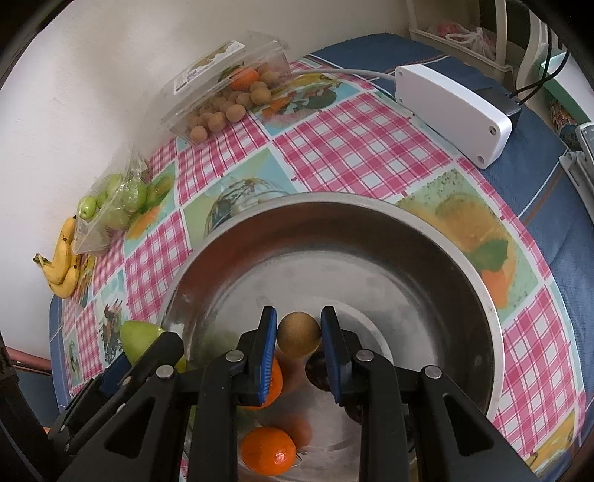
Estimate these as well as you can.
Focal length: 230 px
A string stretched from the small brown round fruit located at 299,334 to the dark fruit located at 317,371 would measure 0.025 m.
In this photo, of the small brown round fruit located at 299,334 and the point at 147,107, the more distant one is the point at 147,107.
The distance from the camera to the dark fruit located at 317,371 is 0.116 m.
The distance between the lens and the bowl located at 408,230 is 0.114 m.
The distance from the camera to the point at 175,279 is 0.159 m.
The camera is separated from the point at 178,221 by 0.227 m.
From the viewpoint of this photo, the point at 172,131 is 0.220 m away.
Between the point at 142,273 and the point at 164,314, the more distant from the lens is the point at 142,273.
